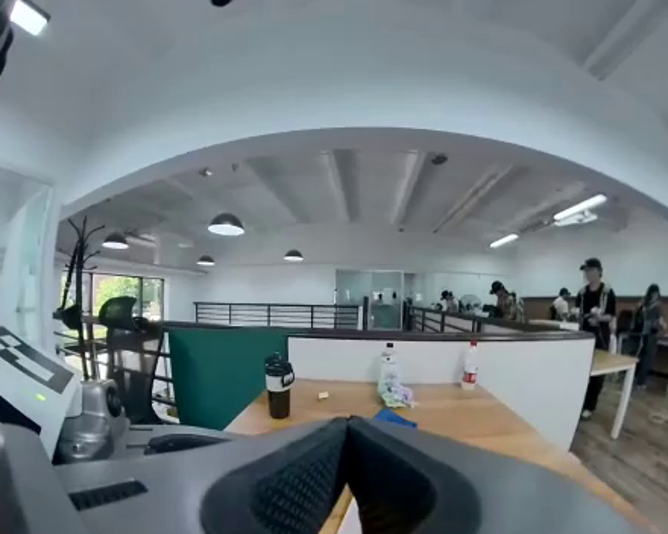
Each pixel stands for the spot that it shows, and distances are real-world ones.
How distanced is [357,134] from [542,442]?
5.307 feet

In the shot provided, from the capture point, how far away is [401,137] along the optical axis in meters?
1.267

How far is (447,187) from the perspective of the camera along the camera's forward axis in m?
4.207

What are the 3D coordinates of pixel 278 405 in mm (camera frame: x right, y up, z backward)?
(-182, -433, -632)

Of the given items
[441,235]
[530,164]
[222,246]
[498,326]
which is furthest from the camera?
[222,246]

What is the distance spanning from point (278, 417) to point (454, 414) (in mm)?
604

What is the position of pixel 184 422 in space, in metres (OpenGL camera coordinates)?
(-0.868, -0.839, -0.984)

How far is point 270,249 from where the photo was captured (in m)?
6.016

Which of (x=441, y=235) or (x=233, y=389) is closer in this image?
(x=233, y=389)

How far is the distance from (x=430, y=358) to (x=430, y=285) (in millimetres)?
4756

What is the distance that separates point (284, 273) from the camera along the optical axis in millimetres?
5924

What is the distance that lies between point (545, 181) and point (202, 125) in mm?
4757

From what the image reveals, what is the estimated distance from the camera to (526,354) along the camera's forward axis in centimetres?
86.7

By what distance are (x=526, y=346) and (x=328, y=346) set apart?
0.991 m

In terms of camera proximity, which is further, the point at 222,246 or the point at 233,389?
the point at 222,246

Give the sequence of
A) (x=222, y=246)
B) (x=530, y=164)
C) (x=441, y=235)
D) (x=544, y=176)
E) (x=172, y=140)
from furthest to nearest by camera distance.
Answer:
(x=222, y=246) > (x=441, y=235) > (x=544, y=176) > (x=172, y=140) > (x=530, y=164)

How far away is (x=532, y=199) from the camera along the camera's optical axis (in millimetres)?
3608

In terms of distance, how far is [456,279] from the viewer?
520.7 centimetres

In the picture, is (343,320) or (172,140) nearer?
(172,140)

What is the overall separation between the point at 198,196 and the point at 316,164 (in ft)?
8.750

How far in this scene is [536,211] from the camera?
3743mm

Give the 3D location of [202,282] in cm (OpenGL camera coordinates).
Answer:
(-381.6, -36.6, -621.5)

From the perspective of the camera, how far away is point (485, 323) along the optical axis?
2.291m
